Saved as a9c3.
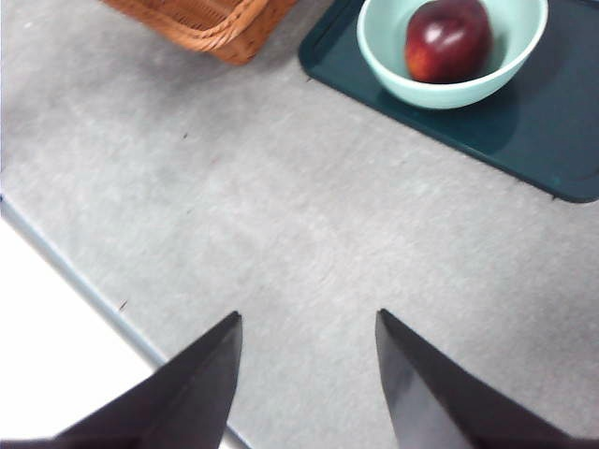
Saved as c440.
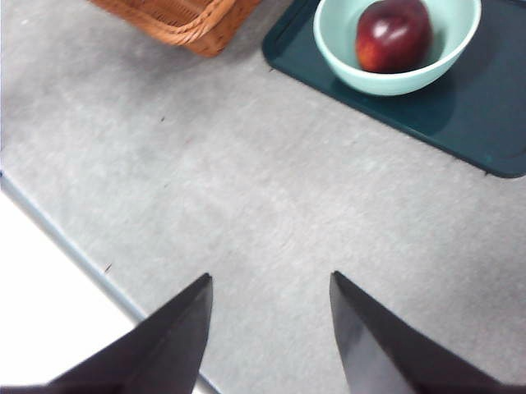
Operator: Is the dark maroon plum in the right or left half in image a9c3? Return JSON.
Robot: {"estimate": "right"}
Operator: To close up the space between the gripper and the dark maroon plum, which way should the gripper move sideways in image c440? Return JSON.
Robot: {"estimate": "right"}
